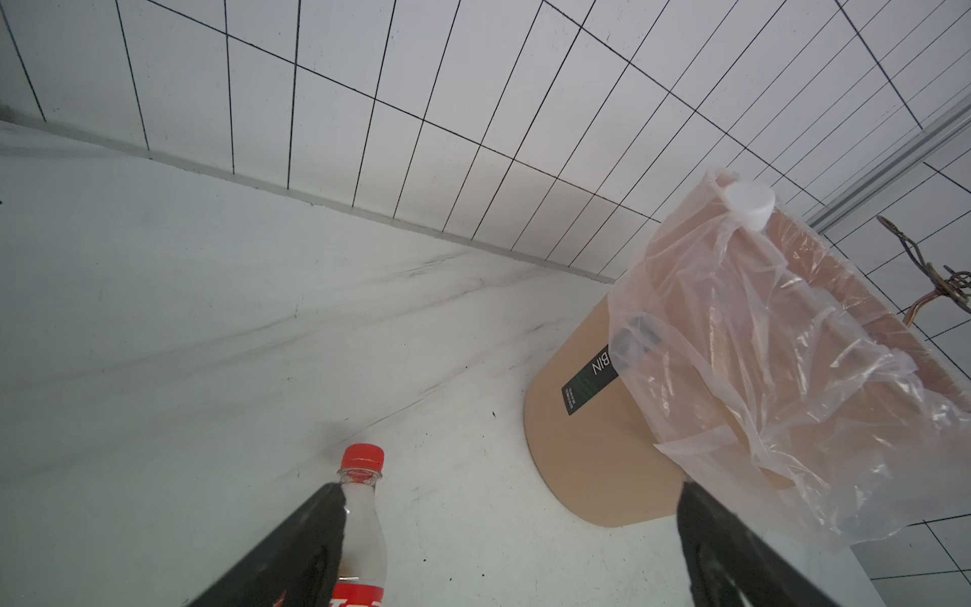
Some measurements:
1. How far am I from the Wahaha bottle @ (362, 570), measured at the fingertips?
My estimate: 18 centimeters.
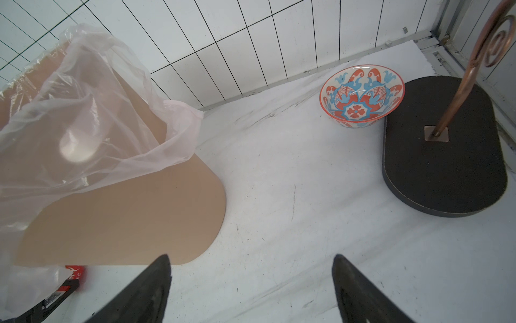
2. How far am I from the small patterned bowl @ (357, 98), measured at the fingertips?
My estimate: 37 centimeters.
